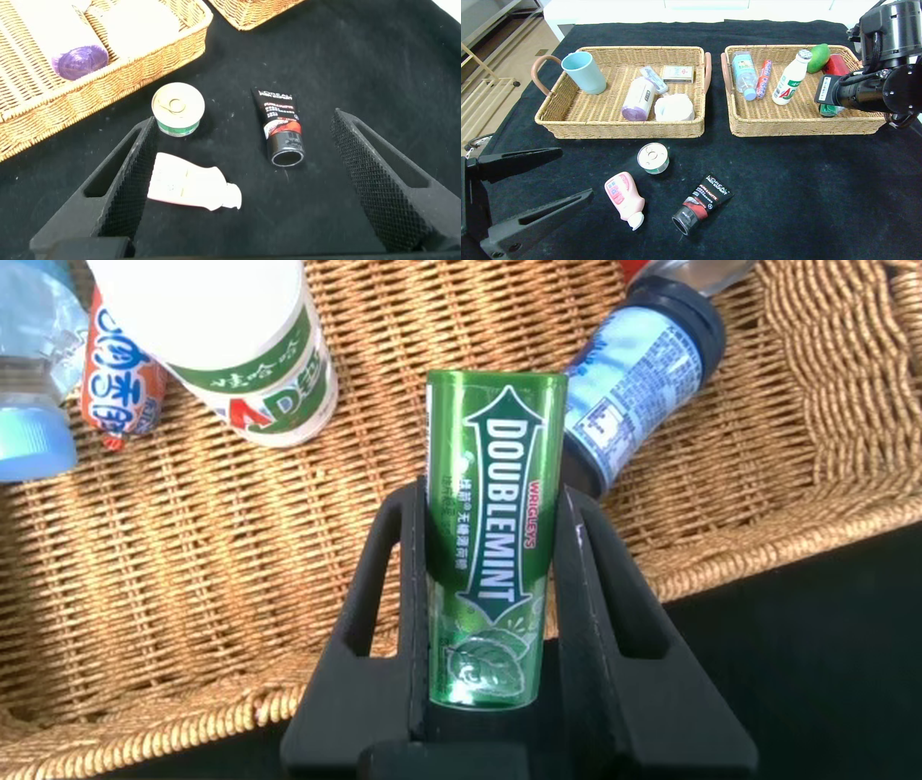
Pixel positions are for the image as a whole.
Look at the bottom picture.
- From the camera's point of view, is the green gum pack at (494,535) or the blue-labelled bottle at (634,375) farther away? Return JSON.
- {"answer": "blue-labelled bottle"}
- Estimate the distance from the camera to the spot at pixel (374,452). Give it in cm. Round it. Return JSON.
- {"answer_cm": 23}
- What distance separates the green gum pack at (494,535) from the blue-labelled bottle at (634,375) (cm)? Round it. Return JSON.
- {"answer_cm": 11}
- camera-to-spot at pixel (874,588) minus camera-to-spot at pixel (207,319) (cm)? Round it. Return JSON.
- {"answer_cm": 12}
- Tell me how far into the scene the spot at pixel (98,398) sits, measured from the camera. Give it in cm. Round it. Return JSON.
- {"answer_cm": 19}
- The spot at pixel (915,499): how much farther than the spot at pixel (540,526) (cm)? Round it. Return JSON.
- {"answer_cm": 7}
